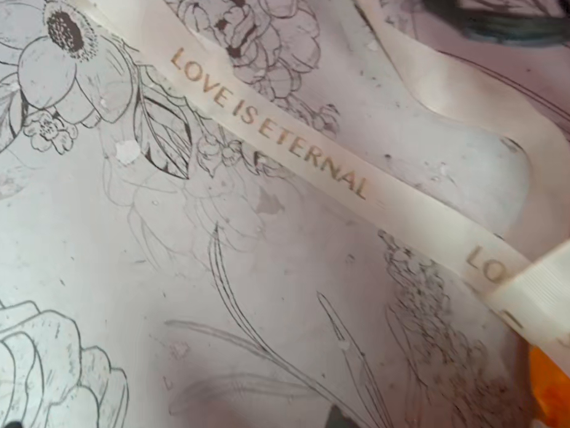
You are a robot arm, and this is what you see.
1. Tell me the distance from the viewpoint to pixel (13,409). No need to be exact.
15 cm
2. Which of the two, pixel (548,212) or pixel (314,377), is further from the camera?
Pixel (548,212)
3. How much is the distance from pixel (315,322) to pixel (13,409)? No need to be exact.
13 cm
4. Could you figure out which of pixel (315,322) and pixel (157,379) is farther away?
Pixel (315,322)
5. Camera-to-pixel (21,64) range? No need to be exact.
17 cm
